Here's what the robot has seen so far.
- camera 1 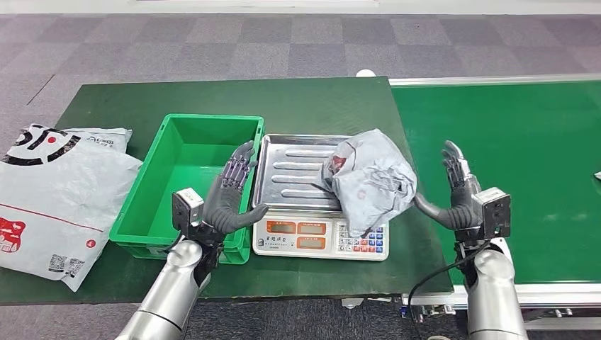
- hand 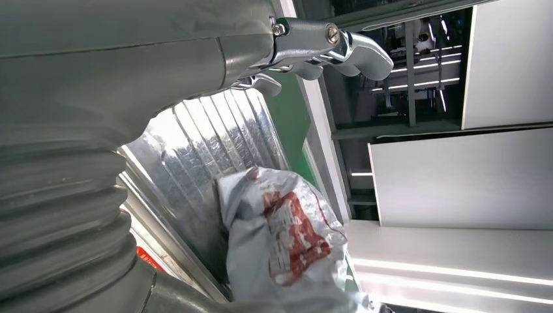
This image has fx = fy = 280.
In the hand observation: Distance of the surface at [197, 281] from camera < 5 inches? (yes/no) no
